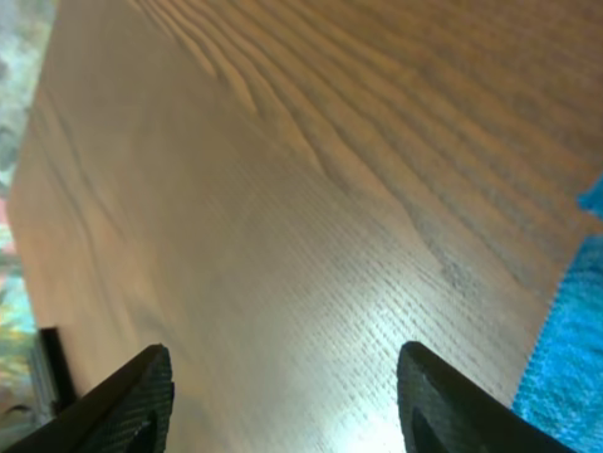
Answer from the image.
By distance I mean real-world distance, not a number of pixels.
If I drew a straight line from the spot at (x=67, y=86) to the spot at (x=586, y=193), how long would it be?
590mm.

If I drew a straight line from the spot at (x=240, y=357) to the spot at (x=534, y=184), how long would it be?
199mm.

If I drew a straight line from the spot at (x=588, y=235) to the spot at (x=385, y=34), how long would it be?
132mm.

